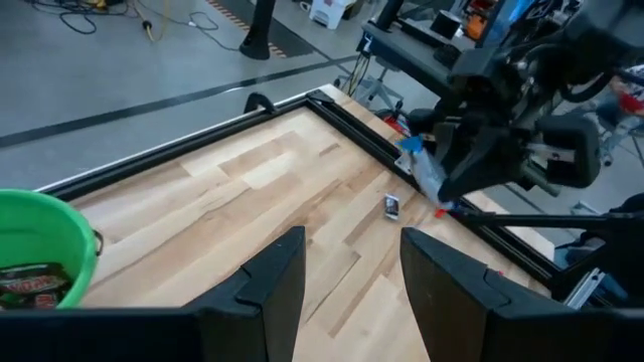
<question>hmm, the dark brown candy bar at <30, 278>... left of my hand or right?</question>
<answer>left</answer>
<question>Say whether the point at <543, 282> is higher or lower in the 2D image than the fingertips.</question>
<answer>lower</answer>
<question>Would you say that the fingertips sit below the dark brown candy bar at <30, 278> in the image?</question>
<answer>no</answer>
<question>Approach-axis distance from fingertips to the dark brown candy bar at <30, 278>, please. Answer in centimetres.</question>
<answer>18.7</answer>
